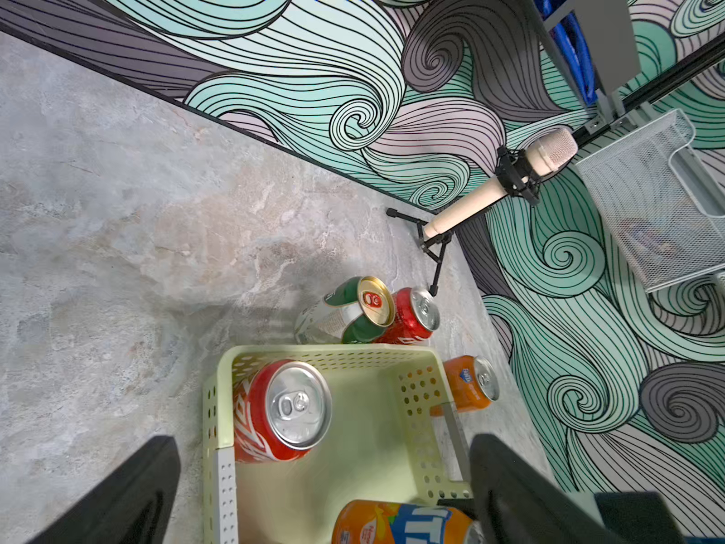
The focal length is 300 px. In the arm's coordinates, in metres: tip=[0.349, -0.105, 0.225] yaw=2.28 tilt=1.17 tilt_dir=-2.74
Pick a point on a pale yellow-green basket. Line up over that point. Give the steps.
Pale yellow-green basket: at (269, 503)
Spot straight below the gripper: (162, 482)
Offset right in the image ≈ 0.096 m
Offset up in the image ≈ -0.013 m
Image right, in the arm's axes = (cos(yaw), sin(yaw)) = (cos(2.28), sin(2.28)) = (-0.651, 0.759)
Image up, in the arm's axes = (-sin(yaw), cos(yaw)) = (-0.759, -0.651)
Move = offset right × image right + offset up × image up = 0.096 × (-0.651, 0.759) + (-0.013) × (-0.759, -0.651) = (-0.053, 0.081) m
New position = tip + move = (0.349, -0.105) + (-0.053, 0.081) = (0.296, -0.024) m
Distance to move = √((-0.053)² + 0.081²) = 0.097 m
Lined up before moving (within 0.02 m)? 0.097 ≥ 0.02, so no
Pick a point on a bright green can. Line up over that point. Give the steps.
Bright green can: at (354, 314)
Spot straight below the gripper: (162, 482)
Offset right in the image ≈ 0.120 m
Offset up in the image ≈ 0.133 m
Image right, in the arm's axes = (cos(yaw), sin(yaw)) = (cos(2.28), sin(2.28)) = (-0.651, 0.759)
Image up, in the arm's axes = (-sin(yaw), cos(yaw)) = (-0.759, -0.651)
Move = offset right × image right + offset up × image up = 0.120 × (-0.651, 0.759) + 0.133 × (-0.759, -0.651) = (-0.179, 0.004) m
New position = tip + move = (0.349, -0.105) + (-0.179, 0.004) = (0.170, -0.101) m
Distance to move = √((-0.179)² + 0.004²) = 0.179 m
Lined up before moving (within 0.02 m)? 0.179 ≥ 0.02, so no
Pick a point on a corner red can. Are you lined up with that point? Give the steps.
Corner red can: at (281, 401)
Spot straight below the gripper: (162, 482)
Offset right in the image ≈ 0.039 m
Offset up in the image ≈ 0.041 m
Image right, in the arm's axes = (cos(yaw), sin(yaw)) = (cos(2.28), sin(2.28)) = (-0.651, 0.759)
Image up, in the arm's axes = (-sin(yaw), cos(yaw)) = (-0.759, -0.651)
Move = offset right × image right + offset up × image up = 0.039 × (-0.651, 0.759) + 0.041 × (-0.759, -0.651) = (-0.057, 0.003) m
New position = tip + move = (0.349, -0.105) + (-0.057, 0.003) = (0.292, -0.102) m
Distance to move = √((-0.057)² + 0.003²) = 0.057 m
Lined up (within 0.02 m)? 0.057 ≥ 0.02, so no
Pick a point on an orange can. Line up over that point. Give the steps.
Orange can: at (471, 376)
Spot straight below the gripper: (162, 482)
Offset right in the image ≈ 0.309 m
Offset up in the image ≈ 0.109 m
Image right, in the arm's axes = (cos(yaw), sin(yaw)) = (cos(2.28), sin(2.28)) = (-0.651, 0.759)
Image up, in the arm's axes = (-sin(yaw), cos(yaw)) = (-0.759, -0.651)
Move = offset right × image right + offset up × image up = 0.309 × (-0.651, 0.759) + 0.109 × (-0.759, -0.651) = (-0.284, 0.164) m
New position = tip + move = (0.349, -0.105) + (-0.284, 0.164) = (0.065, 0.059) m
Distance to move = √((-0.284)² + 0.164²) = 0.328 m
Lined up before moving (within 0.02 m)? 0.328 ≥ 0.02, so no
